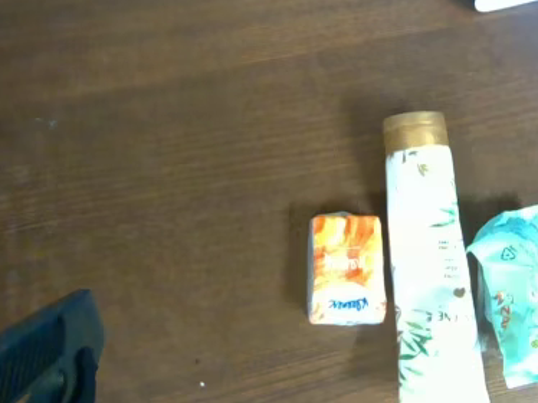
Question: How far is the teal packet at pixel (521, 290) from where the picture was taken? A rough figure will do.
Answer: It's 12 inches away.

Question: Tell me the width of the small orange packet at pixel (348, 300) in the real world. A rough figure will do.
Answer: Maybe 2 inches.

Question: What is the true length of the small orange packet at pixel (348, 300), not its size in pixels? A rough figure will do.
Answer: Probably 3 inches.

